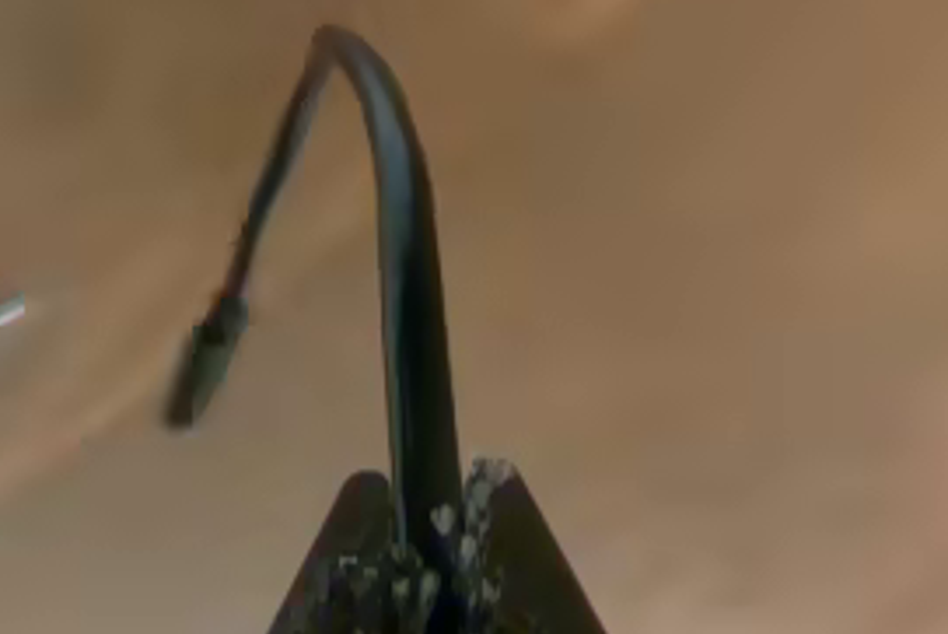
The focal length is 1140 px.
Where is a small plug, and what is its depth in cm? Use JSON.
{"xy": [201, 366], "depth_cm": 38.4}
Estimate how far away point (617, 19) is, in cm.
42.9
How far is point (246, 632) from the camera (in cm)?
36.4
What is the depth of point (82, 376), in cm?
38.1
